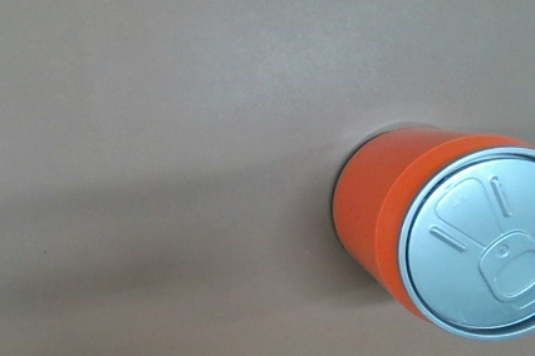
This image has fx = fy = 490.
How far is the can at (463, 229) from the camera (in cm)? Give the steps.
Actual size ≈ 16.1 cm
Endpoints: (420, 316), (509, 138)
Size in the image = √((509 − 420)² + (316 − 138)²) = 199 px
Distance = focal length × actual size ÷ size in the image = 490 × 16.1 ÷ 199 = 39.6 cm
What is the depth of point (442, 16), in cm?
54.8
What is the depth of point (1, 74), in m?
0.57
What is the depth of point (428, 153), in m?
0.41
